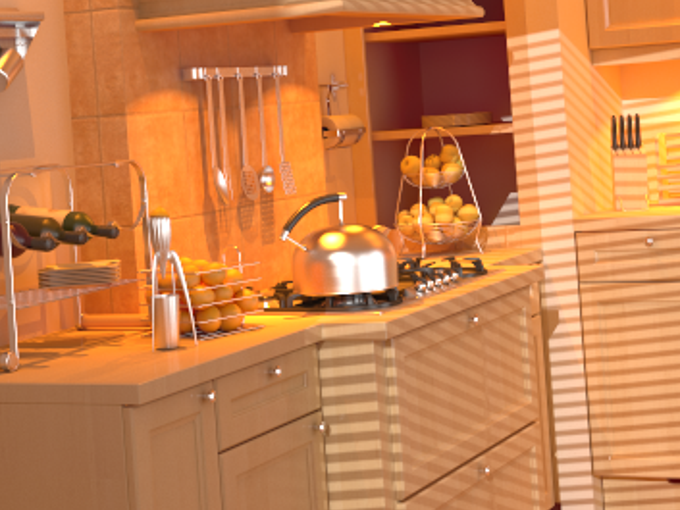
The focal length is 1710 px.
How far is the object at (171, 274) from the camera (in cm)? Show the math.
Endpoints: (166, 215), (173, 350)
True size ~ 27.1 cm
Apparent size = sqrt((173 - 166)**2 + (350 - 215)**2) = 135 px
Distance from the camera = focal length * true size / apparent size = 1710 * 27.1 / 135 = 343.3 cm
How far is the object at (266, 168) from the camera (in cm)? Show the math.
Endpoints: (263, 77), (266, 194)
True size ~ 30.2 cm
Apparent size = sqrt((266 - 263)**2 + (194 - 77)**2) = 117 px
Distance from the camera = focal length * true size / apparent size = 1710 * 30.2 / 117 = 441.4 cm
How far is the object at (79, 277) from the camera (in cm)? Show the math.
Endpoints: (38, 277), (119, 274)
True size ~ 17.4 cm
Apparent size = sqrt((119 - 38)**2 + (277 - 274)**2) = 81 px
Distance from the camera = focal length * true size / apparent size = 1710 * 17.4 / 81 = 367.3 cm
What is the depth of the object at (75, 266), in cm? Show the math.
Endpoints: (38, 268), (121, 270)
True size ~ 17.8 cm
Apparent size = sqrt((121 - 38)**2 + (270 - 268)**2) = 83 px
Distance from the camera = focal length * true size / apparent size = 1710 * 17.8 / 83 = 366.7 cm
